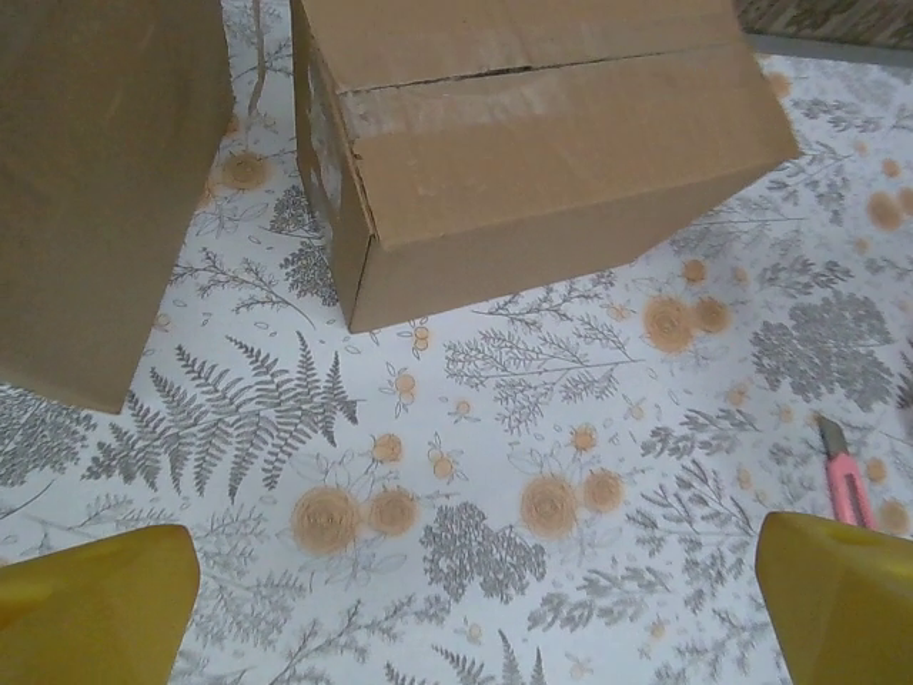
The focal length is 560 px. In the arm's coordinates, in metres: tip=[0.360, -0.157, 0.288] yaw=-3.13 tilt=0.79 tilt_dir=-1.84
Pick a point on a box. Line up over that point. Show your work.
Box: at (495, 146)
Spot straight below the gripper: (352, 523)
Offset right in the image ≈ 0.042 m
Offset up in the image ≈ 0.159 m
Image right, in the arm's axes = (cos(yaw), sin(yaw)) = (cos(-3.13), sin(-3.13)) = (-1.000, -0.012)
Image up, in the arm's axes = (-sin(yaw), cos(yaw)) = (0.012, -1.000)
Move = offset right * image right + offset up * image up = 0.042 * (-1.000, -0.012) + 0.159 * (0.012, -1.000) = (-0.040, -0.160) m
Target = tip + move = (0.360, -0.157) + (-0.040, -0.160) = (0.320, -0.317) m
Length of the move = sqrt((-0.040)^2 + (-0.160)^2) = 0.165 m
Already lined up (within 0.02 m)? 0.165 >= 0.02, so no
